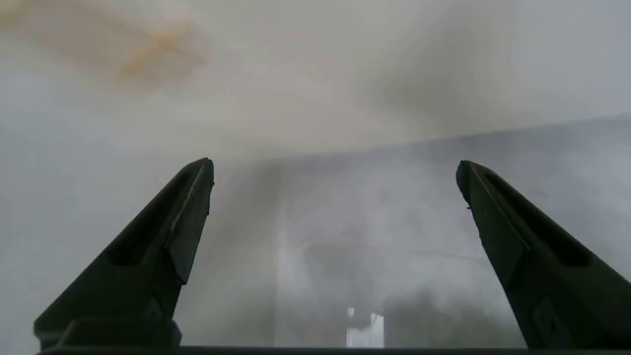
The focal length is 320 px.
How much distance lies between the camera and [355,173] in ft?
2.810

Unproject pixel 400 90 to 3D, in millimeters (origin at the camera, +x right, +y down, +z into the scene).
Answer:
(103, -102, 380)

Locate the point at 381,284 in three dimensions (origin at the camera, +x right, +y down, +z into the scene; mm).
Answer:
(161, 258, 766)

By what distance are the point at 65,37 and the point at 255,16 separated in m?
0.185

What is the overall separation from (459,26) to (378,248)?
1.985 feet

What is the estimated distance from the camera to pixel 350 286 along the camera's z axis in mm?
821

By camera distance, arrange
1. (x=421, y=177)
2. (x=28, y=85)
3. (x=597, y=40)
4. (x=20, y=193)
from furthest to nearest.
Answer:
(x=421, y=177) → (x=20, y=193) → (x=28, y=85) → (x=597, y=40)

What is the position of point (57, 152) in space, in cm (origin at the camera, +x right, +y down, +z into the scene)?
(-48.2, -4.5, 60.3)

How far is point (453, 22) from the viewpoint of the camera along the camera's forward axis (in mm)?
256

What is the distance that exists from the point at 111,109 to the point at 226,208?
1.400 feet

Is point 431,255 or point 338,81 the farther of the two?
point 431,255

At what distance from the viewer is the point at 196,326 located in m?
0.776

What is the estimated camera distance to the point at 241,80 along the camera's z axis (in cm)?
36.6

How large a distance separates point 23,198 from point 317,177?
0.646m

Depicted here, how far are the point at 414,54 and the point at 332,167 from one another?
61.4cm

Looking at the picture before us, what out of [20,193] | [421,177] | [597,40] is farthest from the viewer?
[421,177]

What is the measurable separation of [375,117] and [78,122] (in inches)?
19.96

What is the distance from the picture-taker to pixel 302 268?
0.931m

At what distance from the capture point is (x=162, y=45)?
0.299m

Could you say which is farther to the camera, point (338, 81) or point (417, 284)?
point (417, 284)

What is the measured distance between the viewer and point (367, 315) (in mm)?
778

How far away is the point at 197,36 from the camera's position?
0.284 meters
